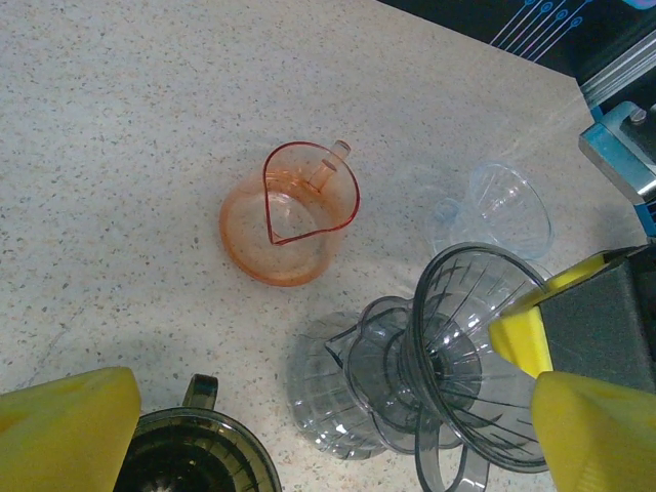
Q1. The dark cup at pixel (x=196, y=451) further away than the spot at pixel (x=460, y=29)? Reply YES or NO.
A1. NO

Q2. Pick the farther one: the spot at pixel (x=376, y=247) or the spot at pixel (x=534, y=325). Tell me briefly.
A2. That would be the spot at pixel (x=376, y=247).

Q3. Taking the spot at pixel (x=9, y=220) as the reference, how far behind it is the spot at pixel (x=633, y=222) in depth? In inches, please. Roughly is fine. Tell me briefly.
A3. About 15 inches.

Q4. Relative to the camera, is the spot at pixel (x=75, y=283) nearer than the spot at pixel (x=185, y=429)? Reply YES or NO.
A4. NO

Q5. How much is the distance from the spot at pixel (x=75, y=283) to the dark cup at pixel (x=196, y=451)? In inches, please. Roughly is fine. Tell me briefly.
A5. My estimate is 6 inches.

Q6. Distance of the spot at pixel (x=633, y=222) relative to the spot at pixel (x=185, y=429)? In inches, please. Roughly is fine. Tell me briefly.
A6. About 29 inches, straight-line.

